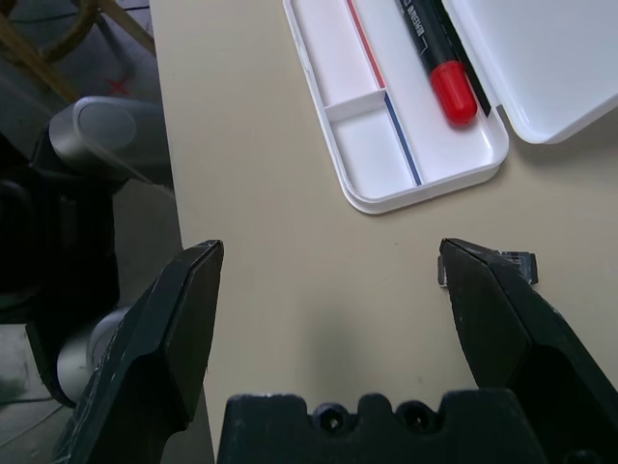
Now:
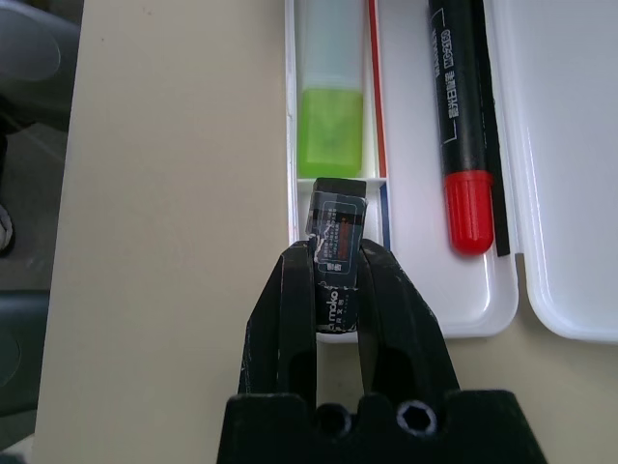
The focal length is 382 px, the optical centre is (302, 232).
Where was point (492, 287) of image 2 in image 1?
[489, 138]
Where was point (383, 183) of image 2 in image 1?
[385, 93]
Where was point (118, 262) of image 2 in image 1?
[219, 203]
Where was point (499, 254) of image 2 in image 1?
[486, 113]
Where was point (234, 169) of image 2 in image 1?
[280, 122]
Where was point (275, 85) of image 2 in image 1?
[292, 61]
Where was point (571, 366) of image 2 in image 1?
[573, 177]
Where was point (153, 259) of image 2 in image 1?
[242, 195]
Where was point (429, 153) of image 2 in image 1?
[413, 66]
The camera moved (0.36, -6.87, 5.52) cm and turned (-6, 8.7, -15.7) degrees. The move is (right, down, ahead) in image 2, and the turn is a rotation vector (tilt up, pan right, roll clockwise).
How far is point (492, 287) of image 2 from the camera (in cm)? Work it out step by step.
In image 1: (489, 138)
Lens distortion: small
Corrected for the turn = (489, 138) rotated by (6, -8.7, 15.7) degrees = (448, 147)
Disparity in y = 147 - 287 = -140 px
Pixels from centre = 147 - 232 = -85 px
Depth = (focal length * move down - pixels from centre * move ahead) / disparity = (382 * (-6.87) - (-85) * 5.52) / (-140) = (-2624.34 - (-469.2)) / (-140) = -2155.14 / (-140) = 15.4 cm
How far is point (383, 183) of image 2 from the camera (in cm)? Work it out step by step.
In image 1: (385, 93)
Lens distortion: small
Corrected for the turn = (385, 93) rotated by (6, -8.7, 15.7) degrees = (369, 72)
Disparity in y = 72 - 183 = -111 px
Pixels from centre = 72 - 232 = -160 px
Depth = (focal length * move down - pixels from centre * move ahead) / disparity = (382 * (-6.87) - (-160) * 5.52) / (-111) = (-2624.34 - (-883.2)) / (-111) = -1741.14 / (-111) = 15.7 cm
